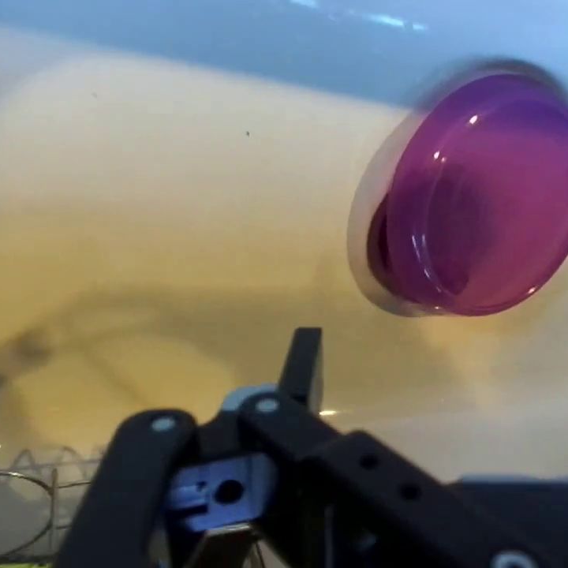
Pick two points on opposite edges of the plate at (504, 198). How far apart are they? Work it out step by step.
Physical span ≈ 17.7 cm
Opposite edges: (437, 311), (539, 83)
Span in the image = sqrt((539 - 437)^2 + (311 - 83)^2) = 250 px
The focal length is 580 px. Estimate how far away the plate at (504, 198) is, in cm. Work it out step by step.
Distance from the camera = focal length * physical span / span in the image = 580 * 17.7 / 250 = 41.1 cm
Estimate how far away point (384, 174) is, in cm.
40.7
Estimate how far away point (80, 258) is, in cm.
34.9
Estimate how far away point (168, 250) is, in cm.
36.9
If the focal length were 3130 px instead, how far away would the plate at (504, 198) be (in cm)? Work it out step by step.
Distance from the camera = focal length * physical span / span in the image = 3130 * 17.7 / 250 = 221.6 cm
